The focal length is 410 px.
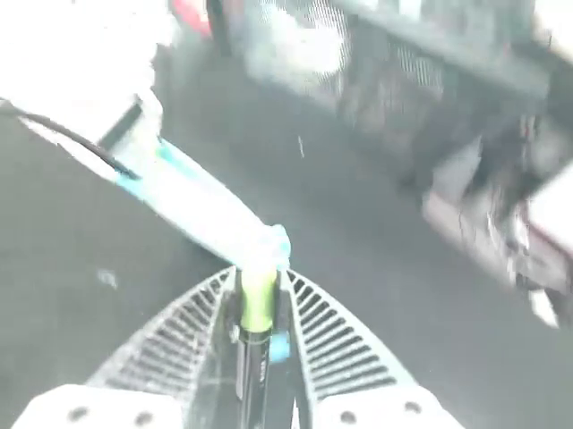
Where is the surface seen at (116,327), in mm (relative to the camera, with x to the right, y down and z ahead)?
(-146, 104, 361)

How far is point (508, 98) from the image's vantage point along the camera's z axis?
453 mm

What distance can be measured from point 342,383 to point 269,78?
1.988 ft

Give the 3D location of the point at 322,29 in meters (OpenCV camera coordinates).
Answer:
(0.054, -0.238, 0.534)

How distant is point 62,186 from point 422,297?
0.41 m

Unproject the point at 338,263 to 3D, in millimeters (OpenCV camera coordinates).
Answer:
(65, 59, 457)

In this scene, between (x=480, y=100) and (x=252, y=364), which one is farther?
(x=480, y=100)

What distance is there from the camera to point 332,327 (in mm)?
100

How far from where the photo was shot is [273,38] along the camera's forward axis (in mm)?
597

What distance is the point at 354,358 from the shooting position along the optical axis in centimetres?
9.0

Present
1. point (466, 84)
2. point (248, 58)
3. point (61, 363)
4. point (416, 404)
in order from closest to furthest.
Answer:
point (416, 404) → point (61, 363) → point (466, 84) → point (248, 58)

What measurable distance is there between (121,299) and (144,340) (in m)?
0.31

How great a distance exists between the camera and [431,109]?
1.696 ft

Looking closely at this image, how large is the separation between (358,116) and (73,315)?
17.36 inches

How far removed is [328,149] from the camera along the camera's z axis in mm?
567

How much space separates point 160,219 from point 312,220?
17.3 centimetres

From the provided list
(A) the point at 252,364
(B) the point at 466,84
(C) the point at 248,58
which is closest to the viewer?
(A) the point at 252,364

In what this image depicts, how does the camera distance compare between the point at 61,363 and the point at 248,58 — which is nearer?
the point at 61,363

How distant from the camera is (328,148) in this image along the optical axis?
0.57 m

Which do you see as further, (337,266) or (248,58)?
(248,58)

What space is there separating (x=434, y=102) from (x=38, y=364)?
0.50 metres

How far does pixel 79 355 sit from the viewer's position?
1.118 feet

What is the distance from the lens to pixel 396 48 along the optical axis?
483 millimetres
